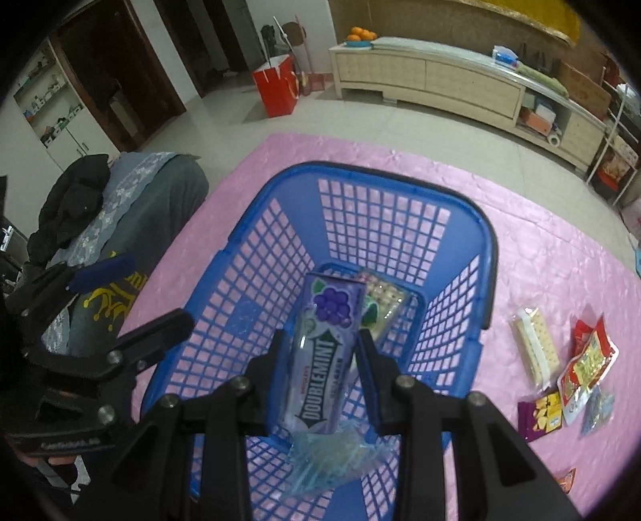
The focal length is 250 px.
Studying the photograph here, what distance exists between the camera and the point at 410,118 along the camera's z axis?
1.10m

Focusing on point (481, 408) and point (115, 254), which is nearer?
point (481, 408)

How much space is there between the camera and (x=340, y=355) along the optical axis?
0.10 metres

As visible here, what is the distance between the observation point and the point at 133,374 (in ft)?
0.23

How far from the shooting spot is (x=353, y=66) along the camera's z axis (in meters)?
1.06

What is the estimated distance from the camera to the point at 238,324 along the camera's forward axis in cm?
19.6

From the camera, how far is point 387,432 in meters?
0.06

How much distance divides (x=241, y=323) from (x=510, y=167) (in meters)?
1.30

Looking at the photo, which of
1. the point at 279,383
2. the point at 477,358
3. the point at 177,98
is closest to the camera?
the point at 279,383

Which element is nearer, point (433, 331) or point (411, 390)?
point (411, 390)

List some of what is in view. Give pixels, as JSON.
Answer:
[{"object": "orange-red packet", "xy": [568, 479]}]

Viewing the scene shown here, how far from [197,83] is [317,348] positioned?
3.19 metres

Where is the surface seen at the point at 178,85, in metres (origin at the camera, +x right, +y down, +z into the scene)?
(-1.535, -2.009, 1.703)

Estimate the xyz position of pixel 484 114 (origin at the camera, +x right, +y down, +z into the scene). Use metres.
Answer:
(0.906, -0.881, 0.920)

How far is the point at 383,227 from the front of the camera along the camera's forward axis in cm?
20.9

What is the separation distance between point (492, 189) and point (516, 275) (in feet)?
0.49

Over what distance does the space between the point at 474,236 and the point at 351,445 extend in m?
0.17

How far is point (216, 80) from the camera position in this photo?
2.40 metres
